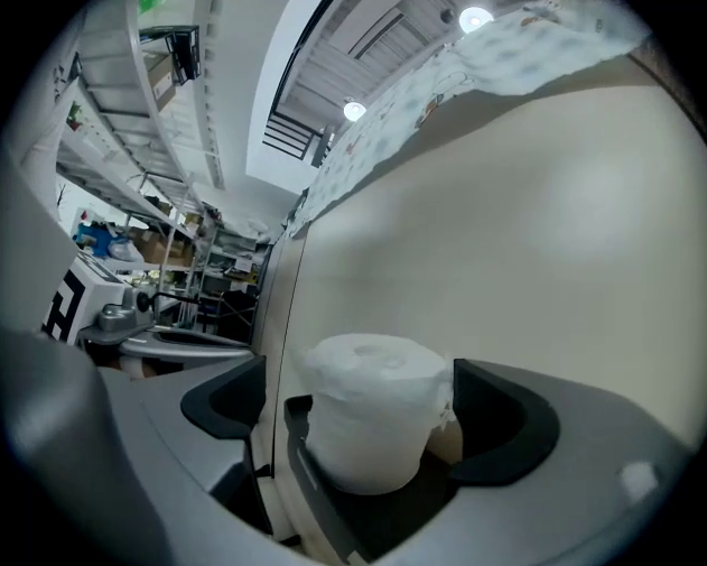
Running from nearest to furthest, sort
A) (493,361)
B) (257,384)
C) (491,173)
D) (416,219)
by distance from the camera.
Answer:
(257,384) → (493,361) → (491,173) → (416,219)

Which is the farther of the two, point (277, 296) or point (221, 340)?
point (277, 296)

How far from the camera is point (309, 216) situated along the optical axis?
2.048 feet

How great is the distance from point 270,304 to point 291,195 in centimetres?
192.2

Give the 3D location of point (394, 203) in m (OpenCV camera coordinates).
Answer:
(0.063, -0.122, 0.240)

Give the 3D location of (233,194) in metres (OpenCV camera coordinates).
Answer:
(-2.149, -1.570, 2.452)

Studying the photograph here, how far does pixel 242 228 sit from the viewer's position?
106.69 inches

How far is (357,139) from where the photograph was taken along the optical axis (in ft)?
1.38

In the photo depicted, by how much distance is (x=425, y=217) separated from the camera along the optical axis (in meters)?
0.19

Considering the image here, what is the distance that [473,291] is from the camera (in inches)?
5.04

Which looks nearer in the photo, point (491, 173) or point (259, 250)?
point (491, 173)

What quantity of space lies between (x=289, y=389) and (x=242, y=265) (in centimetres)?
305.0

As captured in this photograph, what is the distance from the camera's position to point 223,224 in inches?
99.60

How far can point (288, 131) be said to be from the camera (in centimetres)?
231.6

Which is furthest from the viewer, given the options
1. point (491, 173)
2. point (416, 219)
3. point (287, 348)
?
point (287, 348)

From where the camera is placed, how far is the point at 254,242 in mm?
2884

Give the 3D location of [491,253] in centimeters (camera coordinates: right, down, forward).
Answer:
(11.8, -2.4, 12.0)

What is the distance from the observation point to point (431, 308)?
15.9cm

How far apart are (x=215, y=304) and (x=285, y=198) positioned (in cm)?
227.0

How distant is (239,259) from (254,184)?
54.34 inches

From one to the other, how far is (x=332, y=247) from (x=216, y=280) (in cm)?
329.3

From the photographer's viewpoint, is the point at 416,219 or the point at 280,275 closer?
the point at 416,219

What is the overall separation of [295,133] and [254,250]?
2.30 meters
